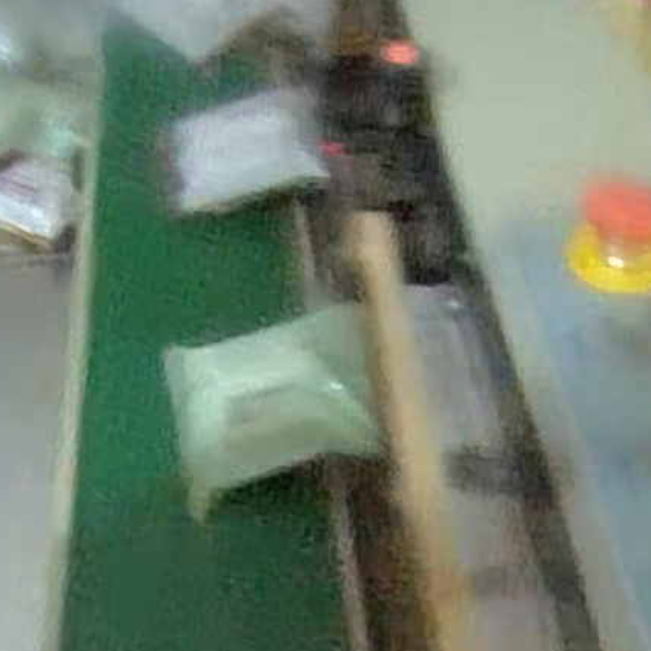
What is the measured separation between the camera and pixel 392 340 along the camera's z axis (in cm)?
54.3

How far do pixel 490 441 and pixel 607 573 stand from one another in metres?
0.119

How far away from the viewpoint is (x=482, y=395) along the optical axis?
50.5cm

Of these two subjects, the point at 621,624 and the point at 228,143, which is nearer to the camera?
the point at 621,624

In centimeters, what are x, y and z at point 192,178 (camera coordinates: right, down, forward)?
(-9.6, -10.6, 73.4)

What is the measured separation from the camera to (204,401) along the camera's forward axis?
554 mm

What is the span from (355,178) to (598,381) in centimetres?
31.1

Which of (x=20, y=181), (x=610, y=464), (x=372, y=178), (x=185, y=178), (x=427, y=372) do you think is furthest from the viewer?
(x=20, y=181)

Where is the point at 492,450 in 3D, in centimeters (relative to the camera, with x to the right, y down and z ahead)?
(7.4, 5.5, 46.4)

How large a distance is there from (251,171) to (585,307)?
13.75 inches

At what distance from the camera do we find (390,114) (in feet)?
2.052

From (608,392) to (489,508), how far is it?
7.3cm

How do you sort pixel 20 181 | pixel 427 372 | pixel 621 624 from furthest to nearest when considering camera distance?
1. pixel 20 181
2. pixel 427 372
3. pixel 621 624

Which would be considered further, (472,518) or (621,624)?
(472,518)

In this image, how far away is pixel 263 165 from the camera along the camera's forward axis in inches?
28.34

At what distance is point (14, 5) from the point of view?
39.49 inches

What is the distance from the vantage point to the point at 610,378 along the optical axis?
0.409 metres

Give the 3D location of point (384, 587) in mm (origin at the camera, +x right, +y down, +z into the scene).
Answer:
(29, 131, 528)

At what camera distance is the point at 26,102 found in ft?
3.024

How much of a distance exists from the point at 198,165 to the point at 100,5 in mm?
320

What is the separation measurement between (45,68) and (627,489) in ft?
2.424

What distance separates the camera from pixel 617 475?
0.387m
